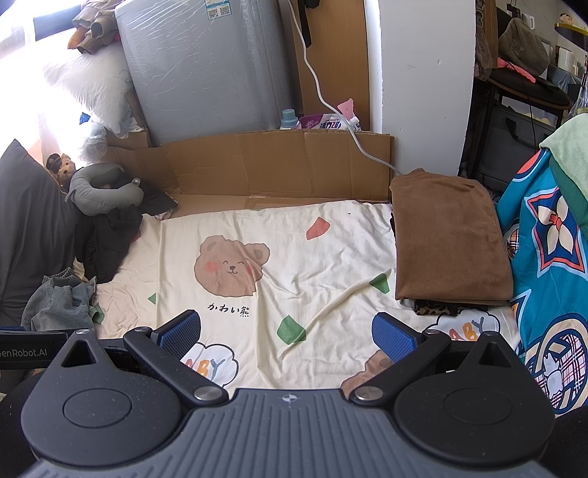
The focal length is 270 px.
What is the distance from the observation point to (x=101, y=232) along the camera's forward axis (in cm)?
68.4

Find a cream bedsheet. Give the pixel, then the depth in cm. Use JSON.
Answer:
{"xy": [330, 257], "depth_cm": 63.4}

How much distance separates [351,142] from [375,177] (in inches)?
4.75

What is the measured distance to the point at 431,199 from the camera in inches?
21.58

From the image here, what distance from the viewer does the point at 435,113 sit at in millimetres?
542

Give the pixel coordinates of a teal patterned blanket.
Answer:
(551, 257)

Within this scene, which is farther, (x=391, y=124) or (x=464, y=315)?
(x=391, y=124)

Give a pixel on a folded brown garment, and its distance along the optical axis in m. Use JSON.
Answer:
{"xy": [448, 239], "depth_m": 0.493}

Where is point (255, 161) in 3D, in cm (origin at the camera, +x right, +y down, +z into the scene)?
(-11.0, -26.3, 77.7)

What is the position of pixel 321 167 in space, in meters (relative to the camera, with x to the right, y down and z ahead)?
(0.078, -0.230, 0.729)

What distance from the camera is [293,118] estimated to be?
0.756 metres

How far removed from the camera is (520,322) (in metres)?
0.405

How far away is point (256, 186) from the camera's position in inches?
33.13

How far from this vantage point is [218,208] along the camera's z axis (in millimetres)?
853

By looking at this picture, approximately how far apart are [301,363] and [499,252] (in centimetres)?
47.2

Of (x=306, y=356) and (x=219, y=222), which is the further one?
(x=219, y=222)

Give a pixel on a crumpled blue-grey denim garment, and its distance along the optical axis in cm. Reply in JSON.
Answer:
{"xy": [61, 303], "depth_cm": 50.3}

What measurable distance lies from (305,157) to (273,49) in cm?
37.4

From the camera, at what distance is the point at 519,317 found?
41.1 centimetres

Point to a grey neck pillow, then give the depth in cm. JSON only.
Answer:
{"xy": [101, 193], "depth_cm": 69.3}

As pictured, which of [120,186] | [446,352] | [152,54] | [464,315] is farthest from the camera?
[120,186]

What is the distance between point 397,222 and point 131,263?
0.704 metres
